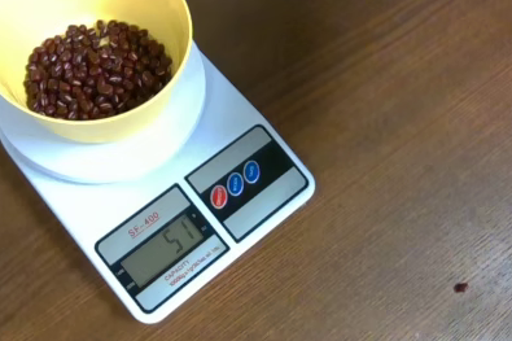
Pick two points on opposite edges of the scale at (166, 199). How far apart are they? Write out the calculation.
Physical size ~ 15.1 cm
Edges: (60, 219), (229, 82)
Size in pixels = sqrt((229 - 60)**2 + (219 - 82)**2) = 218 px
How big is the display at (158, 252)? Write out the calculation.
Physical size ~ 5.1 cm
Edges: (130, 275), (194, 226)
Size in pixels = sqrt((194 - 130)**2 + (275 - 226)**2) = 81 px
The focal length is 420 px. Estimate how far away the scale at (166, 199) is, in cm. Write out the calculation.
Depth = focal length * physical size / size in pixels = 420 * 15.1 / 218 = 29.1 cm
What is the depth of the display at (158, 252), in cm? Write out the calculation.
Depth = focal length * physical size / size in pixels = 420 * 5.1 / 81 = 26.4 cm
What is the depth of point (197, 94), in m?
0.283
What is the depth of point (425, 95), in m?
0.333
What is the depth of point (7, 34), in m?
0.250
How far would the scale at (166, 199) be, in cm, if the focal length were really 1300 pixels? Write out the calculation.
Depth = focal length * physical size / size in pixels = 1300 * 15.1 / 218 = 90.0 cm
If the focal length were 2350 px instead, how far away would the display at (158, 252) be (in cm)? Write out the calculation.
Depth = focal length * physical size / size in pixels = 2350 * 5.1 / 81 = 148.0 cm
